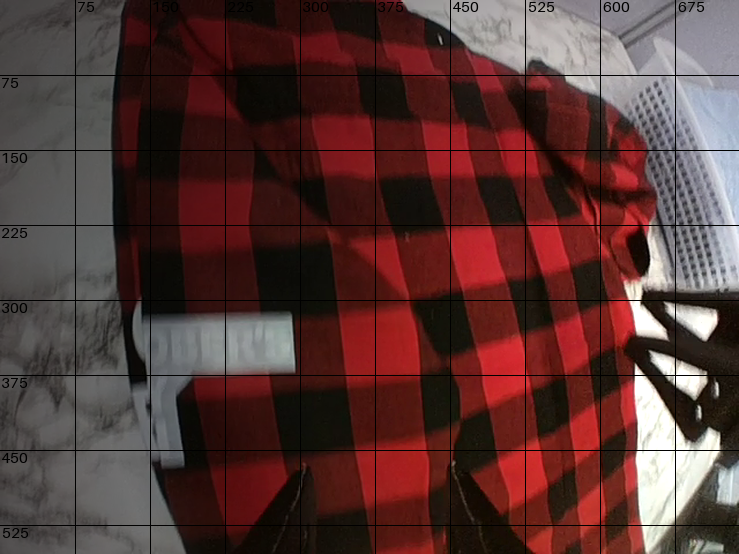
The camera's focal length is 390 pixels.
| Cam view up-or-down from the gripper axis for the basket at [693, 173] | up |
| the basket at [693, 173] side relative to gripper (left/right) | right |
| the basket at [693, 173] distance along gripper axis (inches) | 10.9 |
